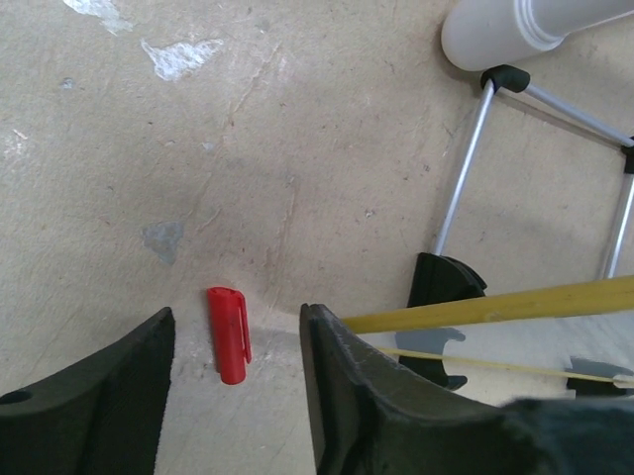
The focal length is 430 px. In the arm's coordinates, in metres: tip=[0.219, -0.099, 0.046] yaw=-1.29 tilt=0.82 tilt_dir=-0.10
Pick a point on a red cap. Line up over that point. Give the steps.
Red cap: pixel (228, 306)
Where the gripper would land: (220, 293)
Gap right in the image ≈ 0.002 m
Gap up in the image ≈ -0.006 m
Image right, in the arm's axes = (cos(yaw), sin(yaw)) = (cos(-1.29), sin(-1.29)) = (0.277, -0.961)
Image up, in the arm's axes = (-sin(yaw), cos(yaw)) = (0.961, 0.277)
Move = gap right · image right + gap up · image up = 0.002 · (0.277, -0.961) + (-0.006) · (0.961, 0.277) = (-0.005, -0.004) m
New position = tip + move = (0.219, -0.099) + (-0.005, -0.004) = (0.214, -0.103) m
Length of the move = √((-0.005)² + (-0.004)²) = 0.006 m
Already lined up (within 0.02 m)? 0.006 < 0.02, so yes
